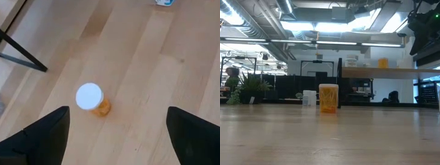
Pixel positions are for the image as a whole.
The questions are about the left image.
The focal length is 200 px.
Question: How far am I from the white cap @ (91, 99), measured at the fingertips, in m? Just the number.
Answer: 0.205

